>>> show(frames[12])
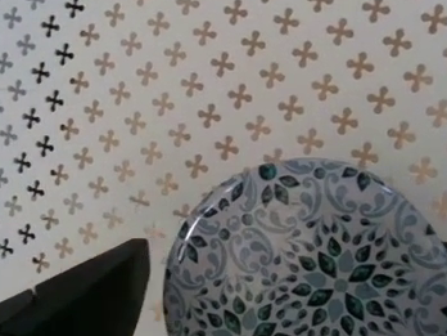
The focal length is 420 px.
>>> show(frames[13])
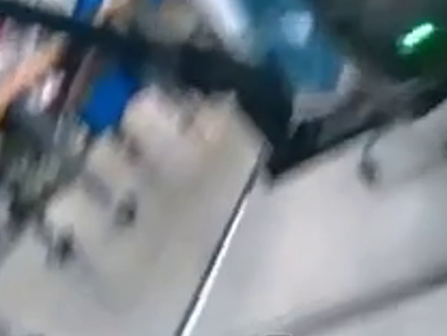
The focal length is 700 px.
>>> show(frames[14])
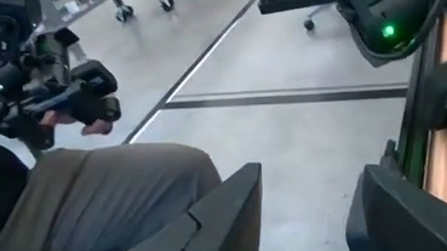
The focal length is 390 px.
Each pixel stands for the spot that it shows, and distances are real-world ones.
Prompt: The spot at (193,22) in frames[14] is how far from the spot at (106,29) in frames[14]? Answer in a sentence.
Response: They're about 1214 millimeters apart.

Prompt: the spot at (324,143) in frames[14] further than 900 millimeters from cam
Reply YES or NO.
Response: YES.

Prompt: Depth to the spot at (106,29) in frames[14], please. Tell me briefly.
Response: Somewhere near 4235 millimeters.

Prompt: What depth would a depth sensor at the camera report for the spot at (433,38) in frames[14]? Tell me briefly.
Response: Somewhere near 398 millimeters.

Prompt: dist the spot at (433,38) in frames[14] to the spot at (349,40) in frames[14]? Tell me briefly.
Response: Around 1905 millimeters.

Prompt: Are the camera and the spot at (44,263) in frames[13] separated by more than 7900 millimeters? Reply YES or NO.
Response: NO.

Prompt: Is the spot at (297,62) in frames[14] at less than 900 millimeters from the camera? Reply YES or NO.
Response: NO.

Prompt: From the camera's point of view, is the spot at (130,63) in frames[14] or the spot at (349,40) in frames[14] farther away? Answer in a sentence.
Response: The spot at (130,63) in frames[14] is the more distant one.

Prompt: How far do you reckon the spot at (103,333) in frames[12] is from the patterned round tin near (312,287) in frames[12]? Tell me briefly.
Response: Somewhere around 43 millimeters.

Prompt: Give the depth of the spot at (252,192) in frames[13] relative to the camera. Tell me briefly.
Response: About 3298 millimeters.

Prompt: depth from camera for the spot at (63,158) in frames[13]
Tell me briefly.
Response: About 4099 millimeters.

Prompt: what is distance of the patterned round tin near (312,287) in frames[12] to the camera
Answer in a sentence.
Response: The camera is 82 millimeters from the patterned round tin near (312,287) in frames[12].

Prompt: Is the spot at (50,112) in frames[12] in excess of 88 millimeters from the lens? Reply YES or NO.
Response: YES.

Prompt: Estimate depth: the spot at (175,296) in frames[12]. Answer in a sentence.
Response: It's roughly 89 millimeters from the lens.

